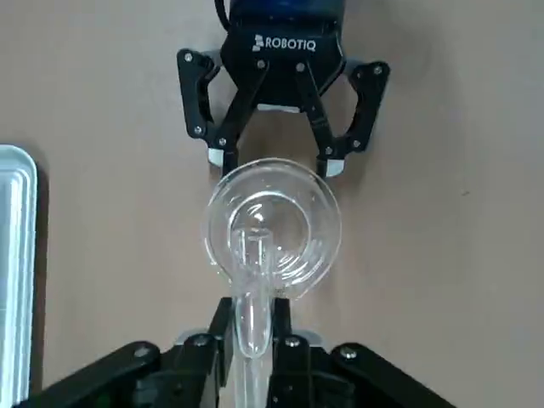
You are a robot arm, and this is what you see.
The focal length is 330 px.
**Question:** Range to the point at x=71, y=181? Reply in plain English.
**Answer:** The point at x=71, y=181 appears at a camera distance of 27.5 cm.

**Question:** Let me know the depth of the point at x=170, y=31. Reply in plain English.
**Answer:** From the lens, the point at x=170, y=31 is about 29.2 cm away.

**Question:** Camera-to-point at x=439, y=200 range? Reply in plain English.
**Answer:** Relative to the camera, the point at x=439, y=200 sits at a depth of 28.4 cm.

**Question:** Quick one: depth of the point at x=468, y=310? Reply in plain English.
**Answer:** From the viewpoint of this photo, the point at x=468, y=310 is 27.5 cm away.

